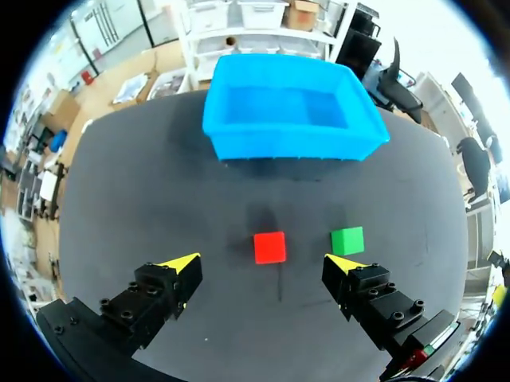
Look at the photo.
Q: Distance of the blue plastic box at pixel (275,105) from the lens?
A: 24.8 cm
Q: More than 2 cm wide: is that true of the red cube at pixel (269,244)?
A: Yes
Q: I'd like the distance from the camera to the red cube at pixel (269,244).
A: 16.2 cm
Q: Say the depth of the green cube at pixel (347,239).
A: 16.9 cm
